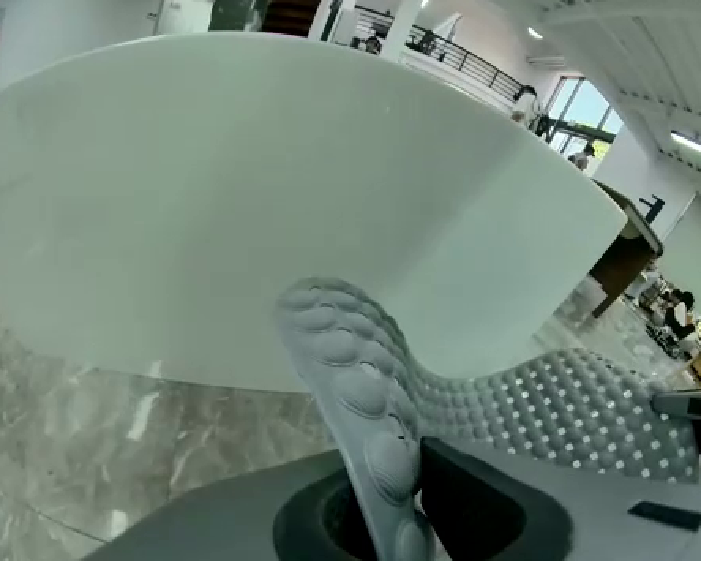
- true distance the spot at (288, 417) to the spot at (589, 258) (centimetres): 66.0
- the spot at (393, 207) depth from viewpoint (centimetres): 25.7
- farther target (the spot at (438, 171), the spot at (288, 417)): spot at (288, 417)
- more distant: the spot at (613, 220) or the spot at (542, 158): spot at (613, 220)
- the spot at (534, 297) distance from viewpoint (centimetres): 35.1
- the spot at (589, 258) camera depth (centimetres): 29.3
